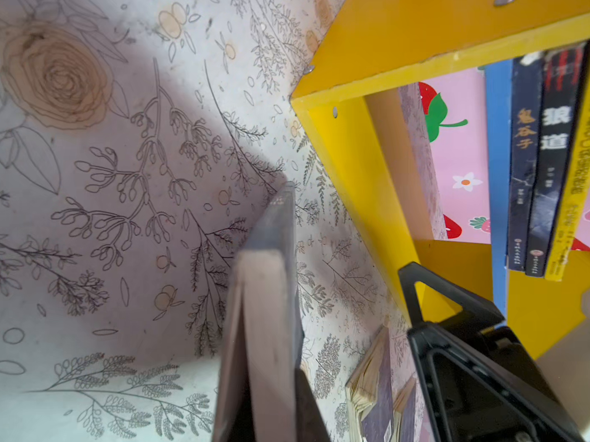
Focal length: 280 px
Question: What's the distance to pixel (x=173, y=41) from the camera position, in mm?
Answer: approx. 152 millimeters

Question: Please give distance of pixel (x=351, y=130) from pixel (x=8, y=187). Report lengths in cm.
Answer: approx. 27.1 centimeters

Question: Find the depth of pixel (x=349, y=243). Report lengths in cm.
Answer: approx. 33.4 centimeters

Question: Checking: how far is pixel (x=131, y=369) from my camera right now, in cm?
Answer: approx. 14.0 centimeters

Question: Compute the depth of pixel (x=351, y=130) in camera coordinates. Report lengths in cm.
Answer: approx. 30.0 centimeters

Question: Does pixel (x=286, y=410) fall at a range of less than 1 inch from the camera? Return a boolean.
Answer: false

